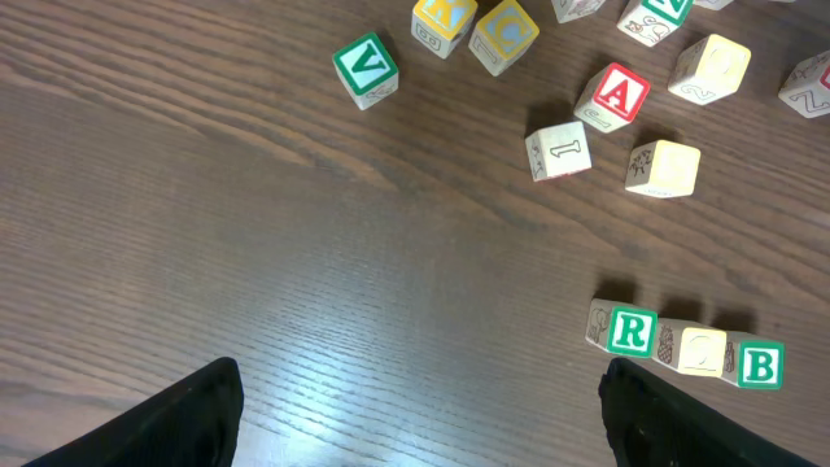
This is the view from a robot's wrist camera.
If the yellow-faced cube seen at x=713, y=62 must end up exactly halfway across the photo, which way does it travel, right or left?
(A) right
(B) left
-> (B)
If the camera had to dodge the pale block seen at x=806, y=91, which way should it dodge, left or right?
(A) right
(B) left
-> (B)
